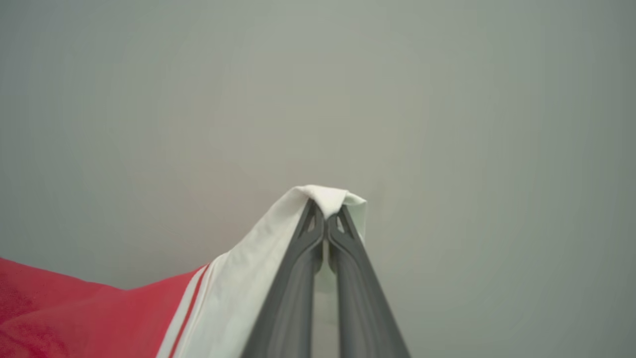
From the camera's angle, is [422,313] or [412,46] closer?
[412,46]

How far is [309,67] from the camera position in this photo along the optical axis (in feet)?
0.932

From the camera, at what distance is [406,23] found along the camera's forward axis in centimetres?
26.9

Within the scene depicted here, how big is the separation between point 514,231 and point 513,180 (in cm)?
6.1

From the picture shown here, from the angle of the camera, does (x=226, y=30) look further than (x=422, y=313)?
No

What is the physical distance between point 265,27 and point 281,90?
0.251 feet

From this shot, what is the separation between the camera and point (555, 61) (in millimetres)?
253

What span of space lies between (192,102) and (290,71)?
0.436 ft

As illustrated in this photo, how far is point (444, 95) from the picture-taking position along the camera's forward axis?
0.272 metres

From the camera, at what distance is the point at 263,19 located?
28.4 centimetres

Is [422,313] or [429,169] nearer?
[429,169]

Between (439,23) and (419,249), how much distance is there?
262mm

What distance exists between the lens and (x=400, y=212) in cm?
29.5

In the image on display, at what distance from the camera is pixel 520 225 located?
27.5 cm

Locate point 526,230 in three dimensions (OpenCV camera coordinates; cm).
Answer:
(24.2, 5.9, 27.5)

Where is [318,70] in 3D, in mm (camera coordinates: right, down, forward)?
(2, -127, 283)

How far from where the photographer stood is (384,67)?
27.5 cm
